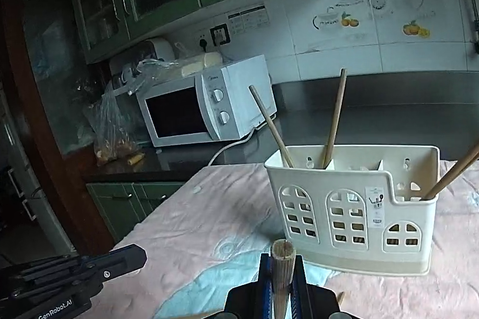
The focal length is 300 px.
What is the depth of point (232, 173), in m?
0.708
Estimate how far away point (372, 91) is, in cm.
102.5
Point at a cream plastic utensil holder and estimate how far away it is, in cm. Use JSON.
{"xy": [356, 215], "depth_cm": 31.3}
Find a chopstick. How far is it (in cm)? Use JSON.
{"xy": [343, 76], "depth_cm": 32.1}
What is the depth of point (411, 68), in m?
0.939
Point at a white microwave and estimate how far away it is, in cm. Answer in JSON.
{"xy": [207, 106], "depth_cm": 90.2}
